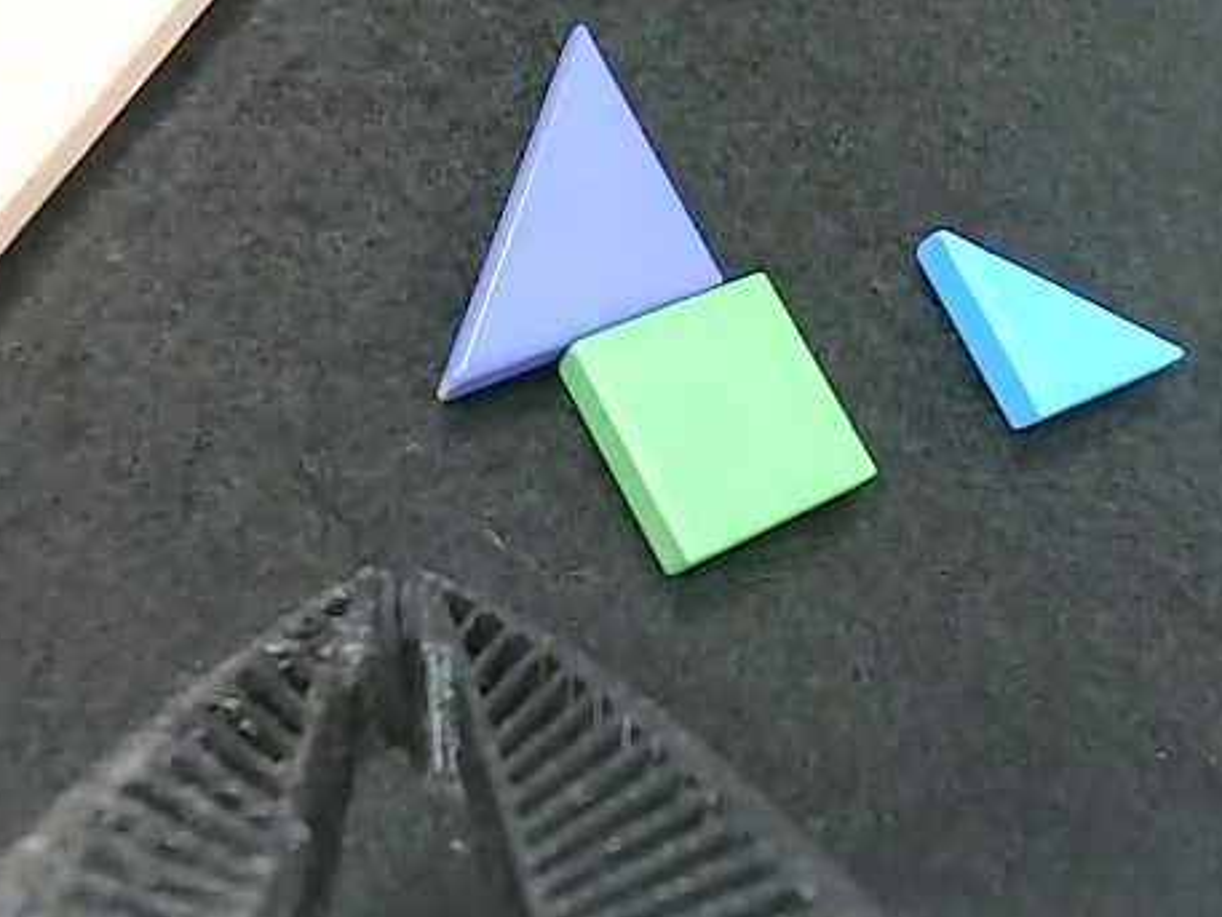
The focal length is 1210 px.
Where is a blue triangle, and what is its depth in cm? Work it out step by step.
Location: (1036, 332)
Endpoints: (997, 406), (1058, 285)
Size in the image = sqrt((1058 - 997)^2 + (406 - 285)^2) = 136 px
Real size ≈ 2.3 cm
Distance from the camera = focal length * real size / size in the image = 1210 * 2.3 / 136 = 20.5 cm
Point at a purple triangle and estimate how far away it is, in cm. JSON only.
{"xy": [592, 228], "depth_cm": 18.1}
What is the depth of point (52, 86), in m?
0.17
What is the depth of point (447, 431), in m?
0.17
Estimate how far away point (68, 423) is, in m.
0.16
